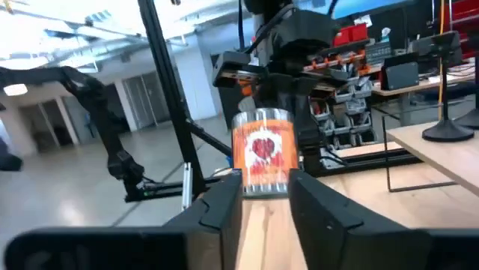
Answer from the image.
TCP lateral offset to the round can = Right 14 mm
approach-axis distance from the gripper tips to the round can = 126 mm
